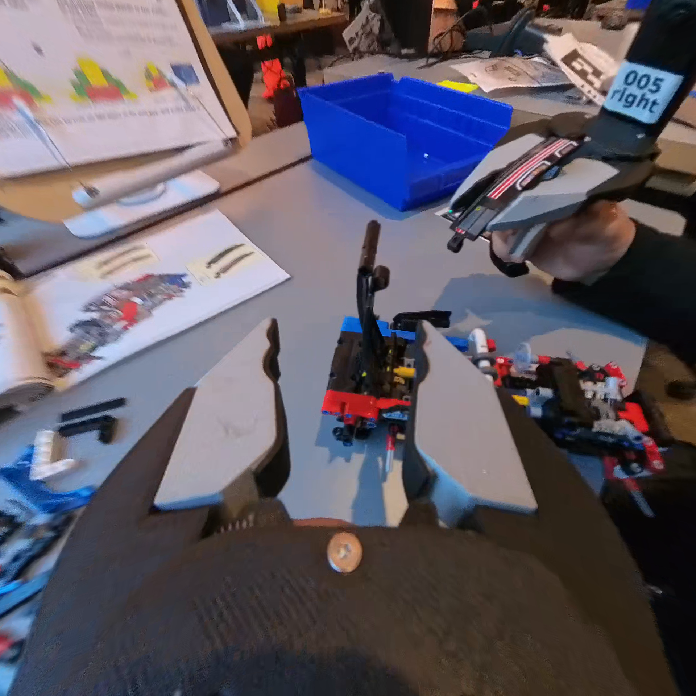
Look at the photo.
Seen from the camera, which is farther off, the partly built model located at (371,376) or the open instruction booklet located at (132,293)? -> The open instruction booklet is farther.
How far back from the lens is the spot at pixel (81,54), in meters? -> Depth: 0.323m.
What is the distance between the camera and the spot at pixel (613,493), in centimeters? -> Approximately 22.2cm.
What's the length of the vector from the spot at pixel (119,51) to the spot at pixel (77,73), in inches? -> About 2.4in apart.
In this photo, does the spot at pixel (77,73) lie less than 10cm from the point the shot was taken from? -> nope
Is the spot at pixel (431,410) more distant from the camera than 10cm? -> nope
